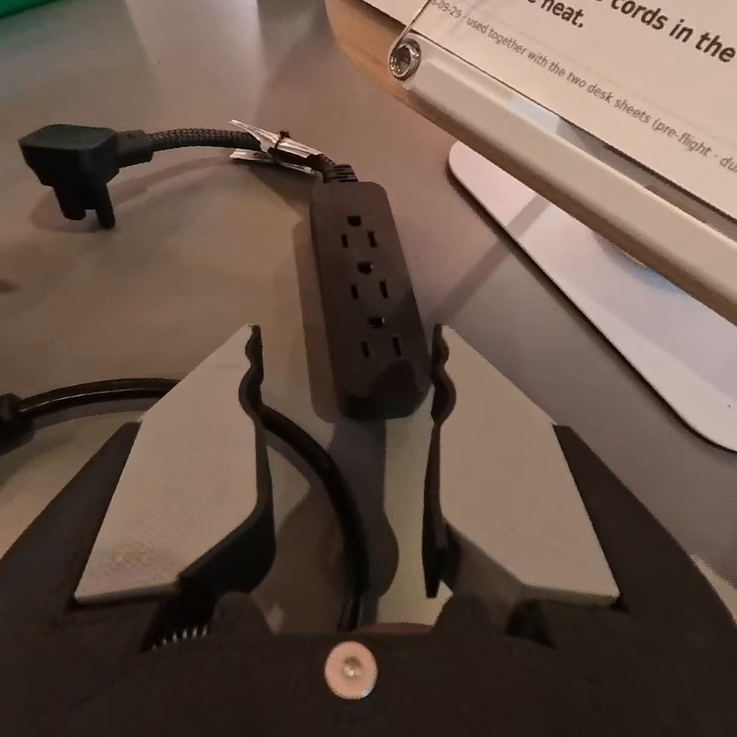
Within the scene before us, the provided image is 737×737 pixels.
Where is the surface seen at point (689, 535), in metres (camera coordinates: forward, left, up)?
(0.174, -0.122, -0.064)

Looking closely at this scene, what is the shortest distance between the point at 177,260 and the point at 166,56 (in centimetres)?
18.9

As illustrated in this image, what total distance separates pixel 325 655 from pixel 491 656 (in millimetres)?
19

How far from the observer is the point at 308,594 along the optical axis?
153 mm

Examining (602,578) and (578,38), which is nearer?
(602,578)

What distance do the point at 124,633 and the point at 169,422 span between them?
4.3 centimetres

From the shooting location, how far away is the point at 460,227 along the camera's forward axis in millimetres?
244

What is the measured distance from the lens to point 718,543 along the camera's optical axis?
0.174m

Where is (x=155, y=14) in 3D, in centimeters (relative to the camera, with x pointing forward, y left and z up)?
(32.7, 16.4, 26.9)

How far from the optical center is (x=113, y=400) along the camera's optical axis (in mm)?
169

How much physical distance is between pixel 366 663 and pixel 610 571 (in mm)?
39

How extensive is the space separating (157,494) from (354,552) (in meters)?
0.096

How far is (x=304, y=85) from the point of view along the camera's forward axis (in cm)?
29.7

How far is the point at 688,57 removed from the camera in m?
0.121

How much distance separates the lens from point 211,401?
0.096m

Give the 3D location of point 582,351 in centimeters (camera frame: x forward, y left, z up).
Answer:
(21.1, -9.9, 0.8)

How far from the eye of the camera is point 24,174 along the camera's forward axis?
0.238 m

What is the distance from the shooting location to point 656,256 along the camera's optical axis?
0.417 ft

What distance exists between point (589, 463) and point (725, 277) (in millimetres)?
71
